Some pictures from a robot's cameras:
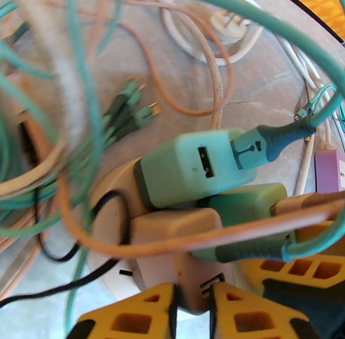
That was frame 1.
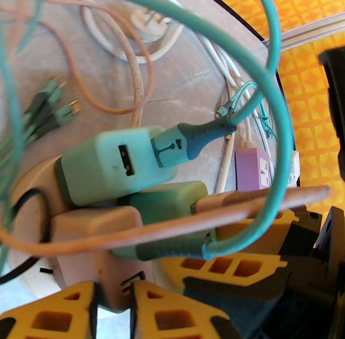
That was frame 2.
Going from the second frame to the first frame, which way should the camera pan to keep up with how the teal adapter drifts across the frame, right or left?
Right.

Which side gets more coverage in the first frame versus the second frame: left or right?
Left.

